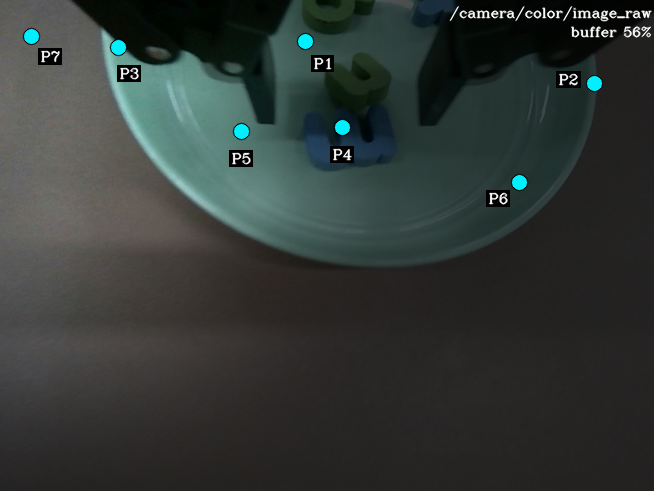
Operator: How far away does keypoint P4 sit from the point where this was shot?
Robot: 16.5cm.
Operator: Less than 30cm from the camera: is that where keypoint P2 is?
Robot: Yes.
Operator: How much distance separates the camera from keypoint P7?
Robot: 16.9cm.
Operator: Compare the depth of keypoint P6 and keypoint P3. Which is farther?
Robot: Keypoint P6.
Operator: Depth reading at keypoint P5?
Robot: 16.6cm.
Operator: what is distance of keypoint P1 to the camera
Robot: 18.1cm.
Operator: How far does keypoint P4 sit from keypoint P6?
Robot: 7.8cm.
